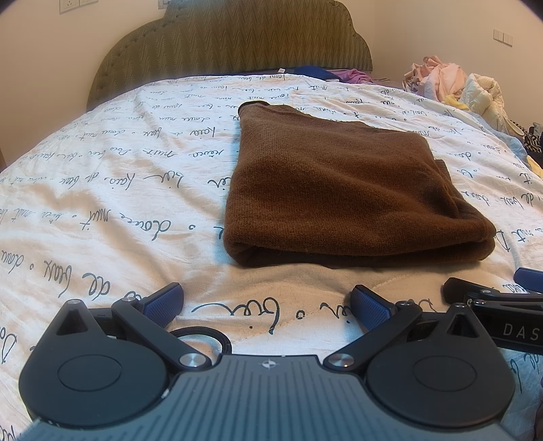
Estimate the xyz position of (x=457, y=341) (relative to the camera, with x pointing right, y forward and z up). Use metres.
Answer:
(0.062, 0.058, -0.036)

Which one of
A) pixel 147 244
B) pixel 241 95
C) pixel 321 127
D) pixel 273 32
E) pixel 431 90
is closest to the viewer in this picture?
pixel 147 244

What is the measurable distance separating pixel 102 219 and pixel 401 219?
0.220 m

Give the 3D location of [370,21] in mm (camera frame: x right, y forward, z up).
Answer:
(852, 1442, 1713)

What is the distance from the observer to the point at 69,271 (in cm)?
13.3

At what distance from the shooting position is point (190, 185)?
21.1cm

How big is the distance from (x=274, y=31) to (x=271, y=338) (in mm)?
1444

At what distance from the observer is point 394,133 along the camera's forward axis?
0.228 m

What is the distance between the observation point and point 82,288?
0.411 feet

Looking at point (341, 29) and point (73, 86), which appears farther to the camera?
point (341, 29)

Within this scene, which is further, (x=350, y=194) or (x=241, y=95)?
(x=241, y=95)

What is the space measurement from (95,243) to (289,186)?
0.147m

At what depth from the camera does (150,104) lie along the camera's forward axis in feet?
1.370

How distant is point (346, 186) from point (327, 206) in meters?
0.020

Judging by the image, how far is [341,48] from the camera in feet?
4.626

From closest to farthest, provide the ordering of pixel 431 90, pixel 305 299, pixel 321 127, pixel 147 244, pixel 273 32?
1. pixel 305 299
2. pixel 147 244
3. pixel 321 127
4. pixel 431 90
5. pixel 273 32

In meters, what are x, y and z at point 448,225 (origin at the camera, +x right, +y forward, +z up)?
(0.118, 0.135, 0.002)

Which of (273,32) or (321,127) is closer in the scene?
(321,127)

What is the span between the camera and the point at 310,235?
140mm

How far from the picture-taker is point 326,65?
141.5 cm

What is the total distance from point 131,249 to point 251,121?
0.166 metres

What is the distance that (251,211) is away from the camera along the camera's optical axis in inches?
5.88

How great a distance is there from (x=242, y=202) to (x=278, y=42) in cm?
138.4
